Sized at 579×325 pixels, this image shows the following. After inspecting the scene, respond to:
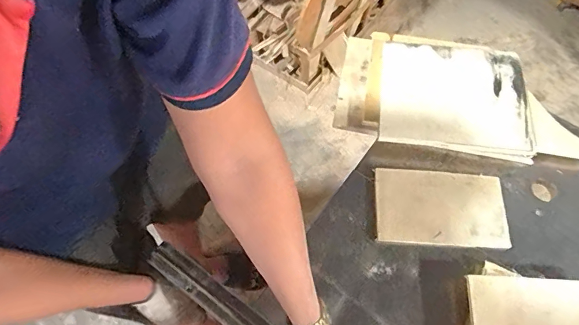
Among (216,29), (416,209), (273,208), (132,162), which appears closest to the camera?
(216,29)

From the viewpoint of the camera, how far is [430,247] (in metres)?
0.610

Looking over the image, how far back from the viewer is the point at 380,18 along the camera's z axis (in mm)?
1707

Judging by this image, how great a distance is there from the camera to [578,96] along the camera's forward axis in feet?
4.799

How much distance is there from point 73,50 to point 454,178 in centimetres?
55.4

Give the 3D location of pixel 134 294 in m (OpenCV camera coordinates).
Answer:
(-0.212, 0.181, 0.578)

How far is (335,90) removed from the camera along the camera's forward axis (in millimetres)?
1522

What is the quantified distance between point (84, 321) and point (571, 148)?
49.38 inches

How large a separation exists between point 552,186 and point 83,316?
3.974 feet

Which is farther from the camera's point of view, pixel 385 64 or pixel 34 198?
pixel 385 64

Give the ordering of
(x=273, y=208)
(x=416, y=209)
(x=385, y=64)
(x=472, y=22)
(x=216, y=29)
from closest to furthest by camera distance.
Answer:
1. (x=216, y=29)
2. (x=273, y=208)
3. (x=416, y=209)
4. (x=385, y=64)
5. (x=472, y=22)

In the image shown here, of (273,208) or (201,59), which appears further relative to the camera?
(273,208)

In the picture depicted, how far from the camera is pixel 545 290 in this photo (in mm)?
550

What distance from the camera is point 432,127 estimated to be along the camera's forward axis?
64.6 cm

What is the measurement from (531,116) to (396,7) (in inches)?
46.85

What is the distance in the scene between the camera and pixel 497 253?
23.88 inches

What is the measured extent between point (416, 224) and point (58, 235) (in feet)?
1.599

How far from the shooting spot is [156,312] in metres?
0.630

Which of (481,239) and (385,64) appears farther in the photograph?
(385,64)

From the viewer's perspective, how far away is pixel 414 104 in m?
0.667

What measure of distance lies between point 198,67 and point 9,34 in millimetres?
127

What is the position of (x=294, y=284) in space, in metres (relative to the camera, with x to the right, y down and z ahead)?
(0.006, 0.131, 0.450)

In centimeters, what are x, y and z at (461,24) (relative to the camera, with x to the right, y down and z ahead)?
(68.3, -54.7, 166.7)
